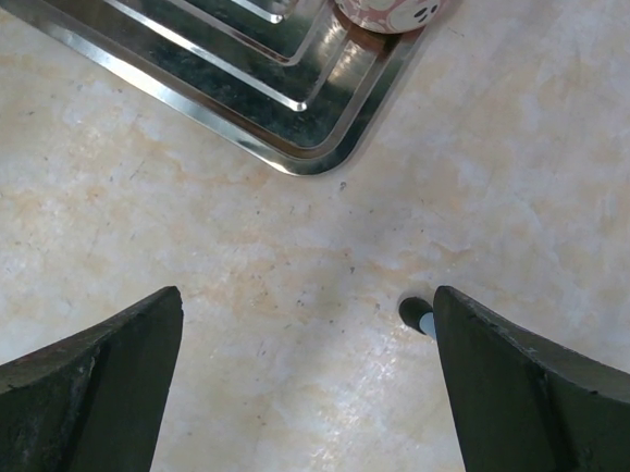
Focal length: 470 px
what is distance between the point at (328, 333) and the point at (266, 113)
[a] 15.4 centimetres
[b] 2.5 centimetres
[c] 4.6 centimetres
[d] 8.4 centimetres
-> [a] 15.4 centimetres
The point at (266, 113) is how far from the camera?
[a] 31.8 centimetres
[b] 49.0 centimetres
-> [a] 31.8 centimetres
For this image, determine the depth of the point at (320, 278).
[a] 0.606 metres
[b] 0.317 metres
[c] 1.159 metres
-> [b] 0.317 metres
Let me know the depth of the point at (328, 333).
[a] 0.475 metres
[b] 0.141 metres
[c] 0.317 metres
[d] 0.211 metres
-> [c] 0.317 metres
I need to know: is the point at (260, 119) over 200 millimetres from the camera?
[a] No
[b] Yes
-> [b] Yes
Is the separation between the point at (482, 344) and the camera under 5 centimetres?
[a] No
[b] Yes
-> [a] No
